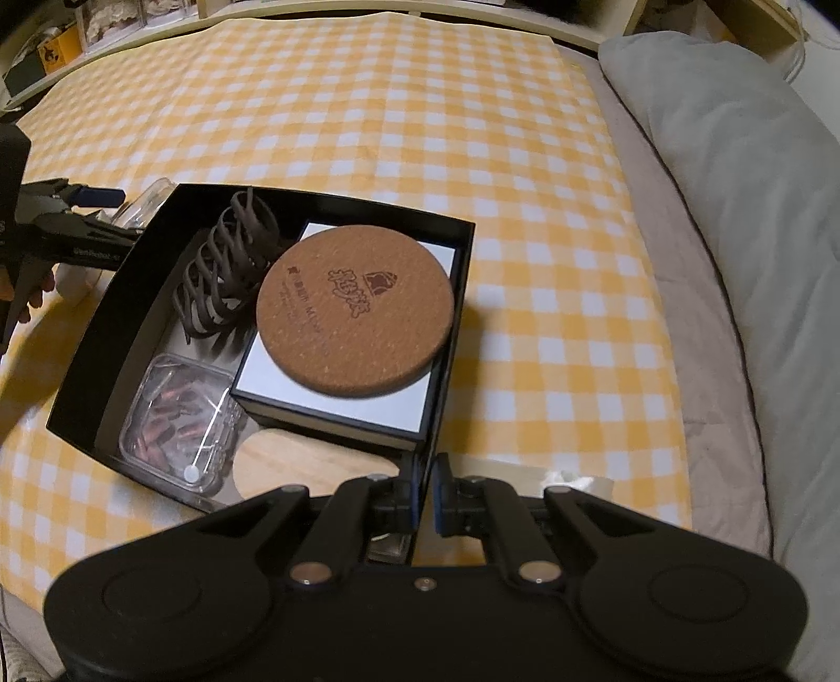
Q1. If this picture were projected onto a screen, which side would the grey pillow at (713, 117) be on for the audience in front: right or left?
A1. Right.

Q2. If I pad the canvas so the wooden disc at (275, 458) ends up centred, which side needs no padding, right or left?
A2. Right.

